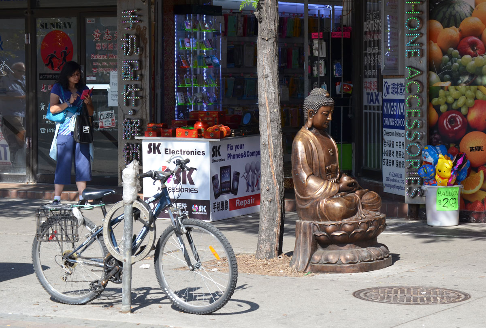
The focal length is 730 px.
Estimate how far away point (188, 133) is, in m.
10.05
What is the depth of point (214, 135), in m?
9.84
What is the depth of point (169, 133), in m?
10.21
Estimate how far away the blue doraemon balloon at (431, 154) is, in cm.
961.7
